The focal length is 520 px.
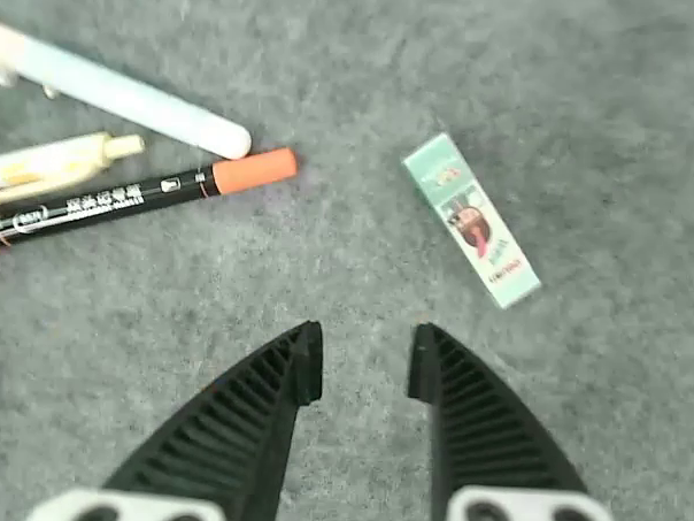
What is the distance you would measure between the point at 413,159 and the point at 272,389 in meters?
0.085

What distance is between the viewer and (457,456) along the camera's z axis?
86mm

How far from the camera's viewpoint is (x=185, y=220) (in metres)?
0.176

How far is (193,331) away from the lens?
0.600 ft

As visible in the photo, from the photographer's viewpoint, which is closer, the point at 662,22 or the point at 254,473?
the point at 254,473

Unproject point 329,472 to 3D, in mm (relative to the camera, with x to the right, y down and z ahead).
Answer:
(-7, 79, 195)

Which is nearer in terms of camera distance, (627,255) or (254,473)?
(254,473)

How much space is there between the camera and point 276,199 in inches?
6.86

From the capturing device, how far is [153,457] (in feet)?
0.282

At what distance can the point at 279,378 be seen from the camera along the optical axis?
111 mm

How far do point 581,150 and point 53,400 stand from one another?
0.203 meters

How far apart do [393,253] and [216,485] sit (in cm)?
11.0

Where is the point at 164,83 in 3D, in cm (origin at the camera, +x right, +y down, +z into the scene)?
(-5.8, -5.6, 16.8)

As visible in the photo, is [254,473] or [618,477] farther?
[618,477]

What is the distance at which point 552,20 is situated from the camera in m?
0.165

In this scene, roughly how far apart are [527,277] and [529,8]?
0.086m

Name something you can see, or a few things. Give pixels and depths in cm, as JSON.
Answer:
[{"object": "marker", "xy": [138, 199], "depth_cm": 16.5}, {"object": "green eraser", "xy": [470, 221], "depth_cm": 16.2}]

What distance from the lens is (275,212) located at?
17.5 centimetres
